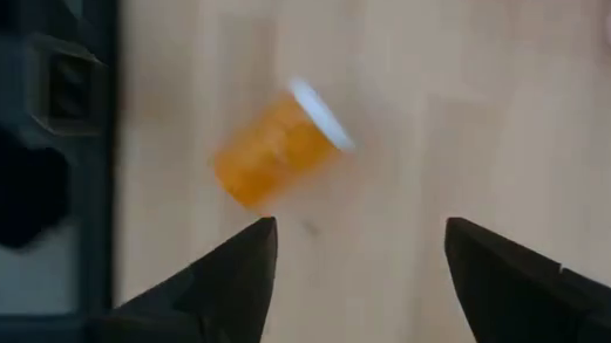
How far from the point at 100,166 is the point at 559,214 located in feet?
0.929

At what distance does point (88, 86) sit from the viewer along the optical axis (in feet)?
0.723

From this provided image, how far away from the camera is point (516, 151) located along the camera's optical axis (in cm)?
21.7

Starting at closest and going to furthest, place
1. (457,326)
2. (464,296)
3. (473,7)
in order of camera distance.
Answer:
(464,296) → (473,7) → (457,326)

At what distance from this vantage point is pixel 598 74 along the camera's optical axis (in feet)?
0.681

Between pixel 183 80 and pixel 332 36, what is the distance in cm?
9.3

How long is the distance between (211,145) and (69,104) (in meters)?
0.077

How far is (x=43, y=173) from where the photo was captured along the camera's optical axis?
24.0 cm

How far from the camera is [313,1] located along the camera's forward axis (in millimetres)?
219

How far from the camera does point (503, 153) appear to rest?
218 millimetres

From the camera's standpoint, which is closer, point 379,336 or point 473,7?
point 473,7

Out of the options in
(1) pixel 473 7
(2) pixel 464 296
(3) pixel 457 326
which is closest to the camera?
(2) pixel 464 296

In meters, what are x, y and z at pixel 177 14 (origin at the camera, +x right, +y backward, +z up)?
(-0.076, -0.228, 0.094)

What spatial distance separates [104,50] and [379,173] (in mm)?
181

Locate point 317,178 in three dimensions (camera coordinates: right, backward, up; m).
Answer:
(0.008, -0.230, -0.004)

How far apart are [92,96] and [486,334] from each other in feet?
0.760

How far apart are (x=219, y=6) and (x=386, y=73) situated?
0.106 metres

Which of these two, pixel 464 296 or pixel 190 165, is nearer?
pixel 464 296

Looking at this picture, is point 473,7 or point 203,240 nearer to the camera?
point 473,7

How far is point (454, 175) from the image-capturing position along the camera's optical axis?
0.222 m

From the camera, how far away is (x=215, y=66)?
9.00 inches

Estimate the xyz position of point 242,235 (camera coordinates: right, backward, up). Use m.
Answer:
(-0.015, -0.091, -0.015)

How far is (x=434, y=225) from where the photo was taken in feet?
0.743
